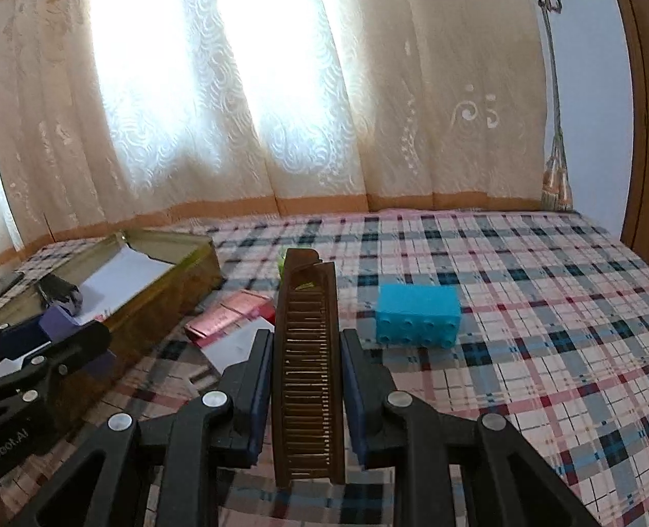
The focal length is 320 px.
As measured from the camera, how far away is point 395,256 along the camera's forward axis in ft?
1.176

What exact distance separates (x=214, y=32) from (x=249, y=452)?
487 mm

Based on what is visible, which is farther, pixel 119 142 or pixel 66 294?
pixel 119 142

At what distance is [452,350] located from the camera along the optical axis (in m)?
0.220

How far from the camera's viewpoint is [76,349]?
0.112 meters

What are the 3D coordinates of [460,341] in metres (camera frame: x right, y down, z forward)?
(0.107, 0.061, 0.227)

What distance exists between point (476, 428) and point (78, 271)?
1.484ft

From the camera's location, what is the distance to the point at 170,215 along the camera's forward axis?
53.4 centimetres

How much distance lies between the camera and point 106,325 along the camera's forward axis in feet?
0.654

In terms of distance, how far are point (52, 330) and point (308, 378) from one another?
142 mm

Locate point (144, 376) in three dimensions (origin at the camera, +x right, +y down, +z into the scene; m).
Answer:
(-0.145, 0.094, 0.216)

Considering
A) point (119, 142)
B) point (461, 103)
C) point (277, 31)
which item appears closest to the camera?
point (277, 31)

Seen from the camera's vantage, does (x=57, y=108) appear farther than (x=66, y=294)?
Yes

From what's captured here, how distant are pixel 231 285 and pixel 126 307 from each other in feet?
0.431

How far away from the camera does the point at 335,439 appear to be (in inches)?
3.68

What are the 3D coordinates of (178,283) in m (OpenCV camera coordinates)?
(-0.138, 0.019, 0.277)

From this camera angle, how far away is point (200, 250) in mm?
305

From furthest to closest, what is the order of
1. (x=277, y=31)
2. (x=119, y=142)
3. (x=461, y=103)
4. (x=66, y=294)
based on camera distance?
1. (x=119, y=142)
2. (x=461, y=103)
3. (x=277, y=31)
4. (x=66, y=294)

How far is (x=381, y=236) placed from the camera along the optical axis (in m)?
0.409

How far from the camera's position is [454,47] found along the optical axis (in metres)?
0.335

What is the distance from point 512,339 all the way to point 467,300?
63 mm

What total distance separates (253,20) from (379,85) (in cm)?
20.4
